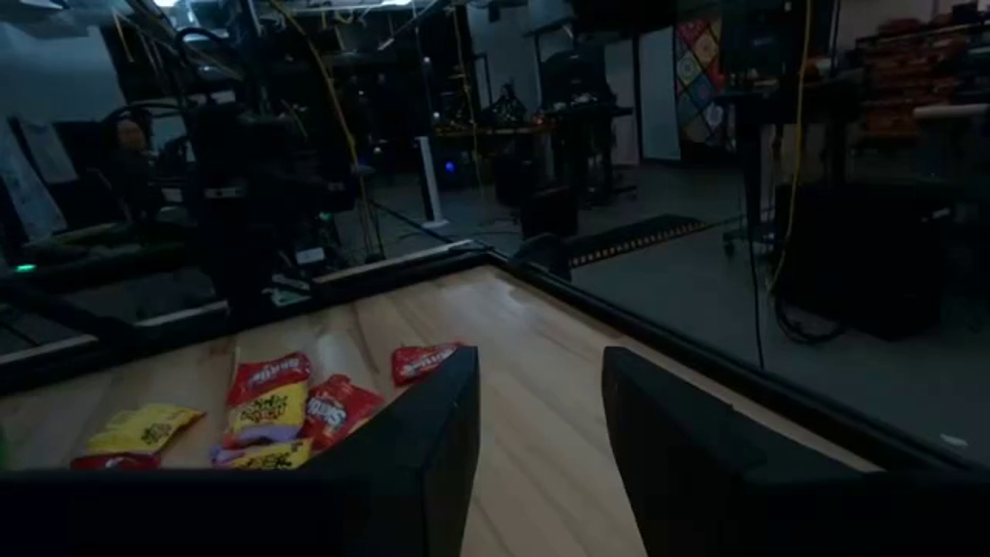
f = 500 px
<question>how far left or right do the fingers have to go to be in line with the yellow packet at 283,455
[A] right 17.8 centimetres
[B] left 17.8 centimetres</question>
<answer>[B] left 17.8 centimetres</answer>
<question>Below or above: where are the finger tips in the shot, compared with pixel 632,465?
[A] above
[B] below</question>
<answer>[A] above</answer>
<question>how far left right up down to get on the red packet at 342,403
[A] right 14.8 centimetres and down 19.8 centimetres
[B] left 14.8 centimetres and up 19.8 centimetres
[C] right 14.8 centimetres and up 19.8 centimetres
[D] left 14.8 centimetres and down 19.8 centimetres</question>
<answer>[D] left 14.8 centimetres and down 19.8 centimetres</answer>
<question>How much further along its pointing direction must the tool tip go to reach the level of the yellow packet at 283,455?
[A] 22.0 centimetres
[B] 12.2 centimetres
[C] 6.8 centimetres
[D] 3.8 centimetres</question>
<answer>[A] 22.0 centimetres</answer>
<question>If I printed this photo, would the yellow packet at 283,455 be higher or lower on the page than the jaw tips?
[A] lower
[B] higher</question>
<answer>[A] lower</answer>
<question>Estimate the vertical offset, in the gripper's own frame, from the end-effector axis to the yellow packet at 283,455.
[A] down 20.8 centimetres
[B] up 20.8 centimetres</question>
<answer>[A] down 20.8 centimetres</answer>
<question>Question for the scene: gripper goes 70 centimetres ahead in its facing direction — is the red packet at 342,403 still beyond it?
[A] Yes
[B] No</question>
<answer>[B] No</answer>
